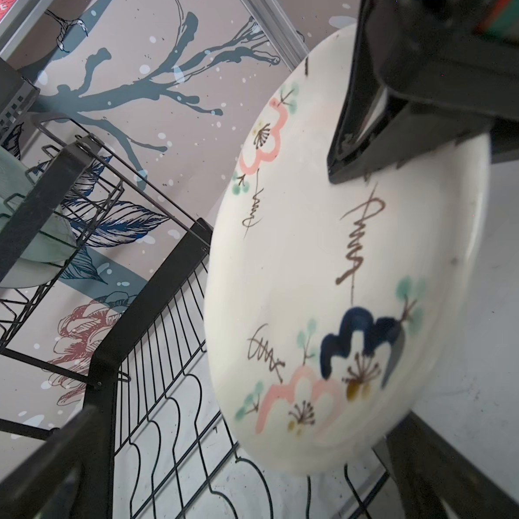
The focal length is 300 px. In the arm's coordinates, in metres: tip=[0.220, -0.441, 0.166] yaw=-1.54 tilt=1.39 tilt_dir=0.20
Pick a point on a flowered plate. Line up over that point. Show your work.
Flowered plate: pixel (346, 275)
Where the gripper would land: (420, 504)
Gap right in the picture: about 0.042 m, after correcting for the viewing angle (in raw pixels, the point is left of the landing spot)
Gap up in the picture: about 0.045 m
Picture right, in the arm's axes = (cos(yaw), sin(yaw)) = (cos(-1.54), sin(-1.54)) = (0.031, -1.000)
Picture up, in the arm's axes = (-sin(yaw), cos(yaw)) = (1.000, 0.031)
Move = gap right * picture right + gap up * picture up = 0.042 * (0.031, -1.000) + 0.045 * (1.000, 0.031) = (0.046, -0.041) m
Goal = tip + move = (0.220, -0.441) + (0.046, -0.041) = (0.266, -0.482) m
Length of the move = sqrt(0.046^2 + (-0.041)^2) = 0.062 m
Lined up before moving (within 0.02 m)? 0.062 >= 0.02, so no
